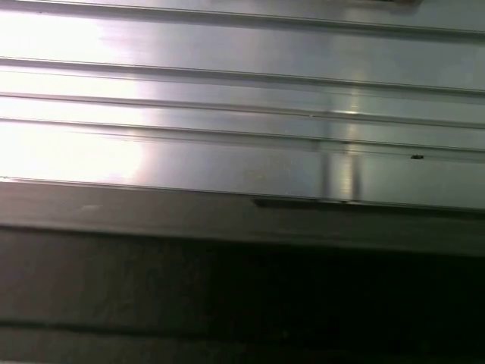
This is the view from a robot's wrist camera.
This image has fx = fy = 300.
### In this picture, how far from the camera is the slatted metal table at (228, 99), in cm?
It's about 20.3 cm away.

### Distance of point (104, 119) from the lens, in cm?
20.2 cm.

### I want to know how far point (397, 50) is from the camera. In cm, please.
Maybe 20.1 cm.

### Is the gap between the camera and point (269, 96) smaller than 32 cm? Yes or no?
Yes

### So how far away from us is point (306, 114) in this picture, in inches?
It's about 8.0 in away.

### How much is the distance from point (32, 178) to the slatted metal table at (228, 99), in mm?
Roughly 144 mm in a straight line.

